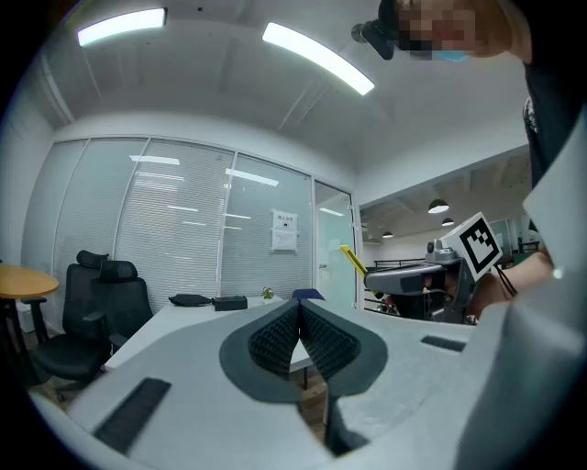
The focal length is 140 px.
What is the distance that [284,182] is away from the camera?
168.8cm

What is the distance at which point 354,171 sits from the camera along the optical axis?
252.0 centimetres

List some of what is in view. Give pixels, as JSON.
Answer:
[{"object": "knife", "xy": [353, 261]}]

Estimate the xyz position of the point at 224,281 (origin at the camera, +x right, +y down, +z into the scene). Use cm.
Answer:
(-67.0, 45.2, 118.8)

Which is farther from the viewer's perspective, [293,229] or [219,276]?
[293,229]

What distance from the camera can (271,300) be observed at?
1.04m

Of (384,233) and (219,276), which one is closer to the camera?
(219,276)

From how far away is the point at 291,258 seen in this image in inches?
61.53

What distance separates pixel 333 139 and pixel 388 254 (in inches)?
213.09

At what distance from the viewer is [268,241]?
4.800ft

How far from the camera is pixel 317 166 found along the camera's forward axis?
79.32 inches

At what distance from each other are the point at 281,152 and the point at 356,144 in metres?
1.82

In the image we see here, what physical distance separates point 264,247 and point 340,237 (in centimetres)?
122.4

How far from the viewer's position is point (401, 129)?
5.360 ft

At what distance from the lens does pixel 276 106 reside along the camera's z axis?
1766 millimetres

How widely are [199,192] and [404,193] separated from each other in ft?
8.82

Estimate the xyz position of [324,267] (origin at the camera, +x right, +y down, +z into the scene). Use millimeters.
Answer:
(392, 460, 1819)

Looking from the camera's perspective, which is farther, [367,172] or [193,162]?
[367,172]
